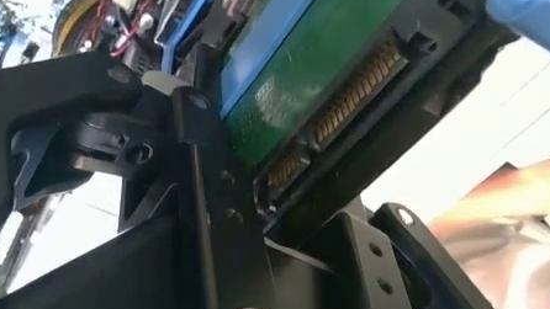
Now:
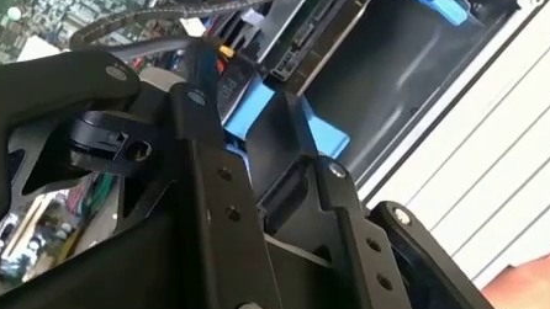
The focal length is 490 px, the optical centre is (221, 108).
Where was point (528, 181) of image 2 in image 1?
[528, 82]
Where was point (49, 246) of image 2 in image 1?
hidden
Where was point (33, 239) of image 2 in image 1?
hidden
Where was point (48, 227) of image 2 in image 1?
hidden
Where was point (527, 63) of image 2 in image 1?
out of view
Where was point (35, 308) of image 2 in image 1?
on the gripper
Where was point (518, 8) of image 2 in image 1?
out of view
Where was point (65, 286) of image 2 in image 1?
on the gripper
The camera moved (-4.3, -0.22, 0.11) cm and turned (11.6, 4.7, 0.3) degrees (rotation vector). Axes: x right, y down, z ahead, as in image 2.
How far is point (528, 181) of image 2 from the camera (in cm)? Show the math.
Same point in image 1: (528, 82)
Lens distortion: small
Without the rotation = (528, 82) rotated by (-11.6, -4.7, -0.3) degrees = (477, 179)
Shift in x = 477 - 528 = -51 px
Pixels from centre = 477 - 221 = 256 px
Depth = (focal length * move right - pixels from centre * move ahead) / shift = (490 * (-4.3) - 256 * 0.11) / (-51) = (-2107 - 28.16) / (-51) = -2135.16 / (-51) = 41.9 cm
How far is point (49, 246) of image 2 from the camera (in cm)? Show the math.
Same point in image 1: hidden, so can't triangulate
Estimated depth: about 38.9 cm
